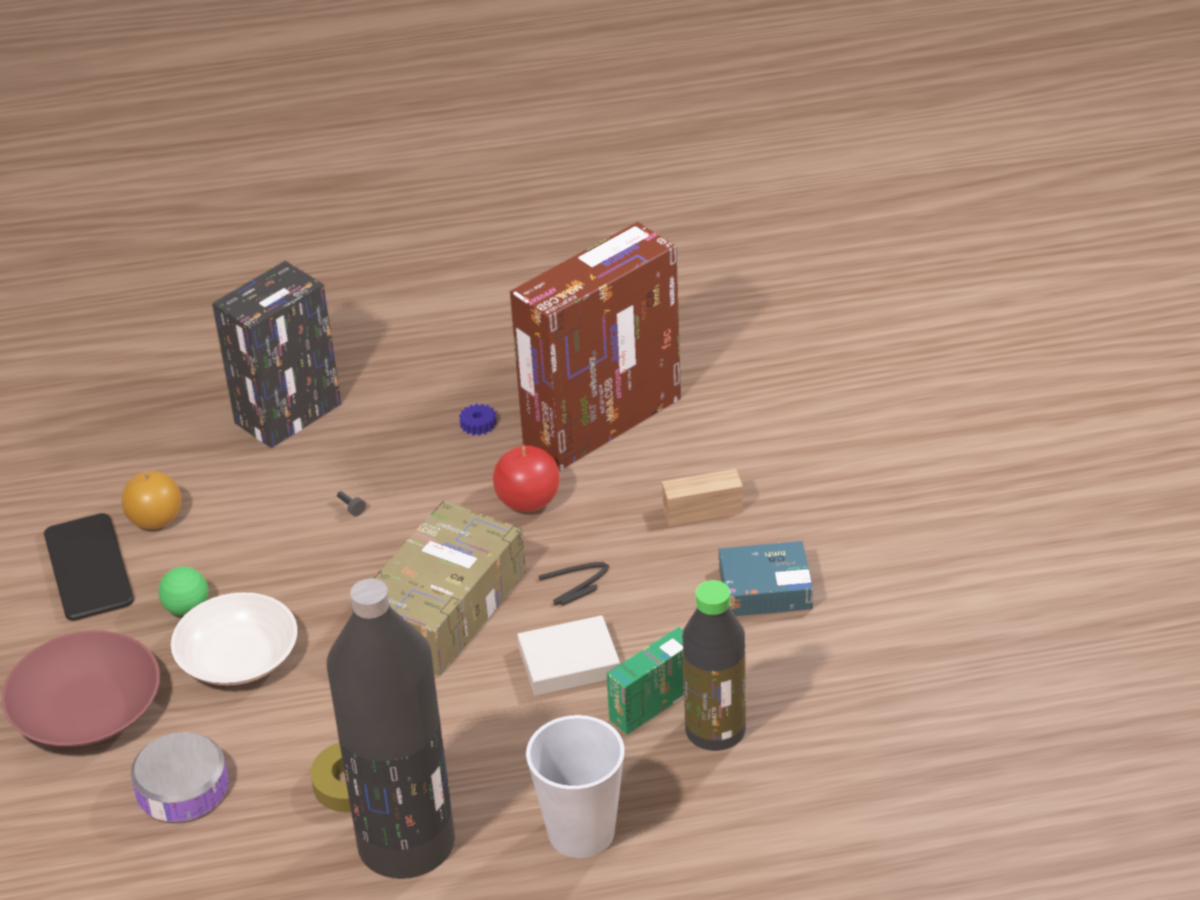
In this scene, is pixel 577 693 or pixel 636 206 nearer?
pixel 577 693

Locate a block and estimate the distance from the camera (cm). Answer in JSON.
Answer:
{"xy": [702, 497], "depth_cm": 244.9}

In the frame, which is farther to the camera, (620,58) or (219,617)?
(620,58)

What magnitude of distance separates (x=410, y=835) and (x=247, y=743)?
0.796 feet

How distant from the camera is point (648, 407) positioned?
258.5 centimetres

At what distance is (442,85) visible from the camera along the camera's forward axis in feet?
10.227

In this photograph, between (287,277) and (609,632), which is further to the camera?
(287,277)

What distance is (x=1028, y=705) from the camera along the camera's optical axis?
2256mm

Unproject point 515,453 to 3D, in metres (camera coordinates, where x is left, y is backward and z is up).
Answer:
(0.086, -2.465, -0.004)

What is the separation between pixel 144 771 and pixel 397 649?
354 mm

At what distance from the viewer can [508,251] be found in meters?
2.836

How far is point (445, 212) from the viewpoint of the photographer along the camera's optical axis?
290.2cm

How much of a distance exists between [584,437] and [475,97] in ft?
2.369

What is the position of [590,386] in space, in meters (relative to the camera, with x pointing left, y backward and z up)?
(0.010, -2.501, 0.066)

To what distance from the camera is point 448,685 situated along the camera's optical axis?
2309mm

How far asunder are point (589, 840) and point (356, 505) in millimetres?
521

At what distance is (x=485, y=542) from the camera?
93.20 inches

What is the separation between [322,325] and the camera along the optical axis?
8.383 ft
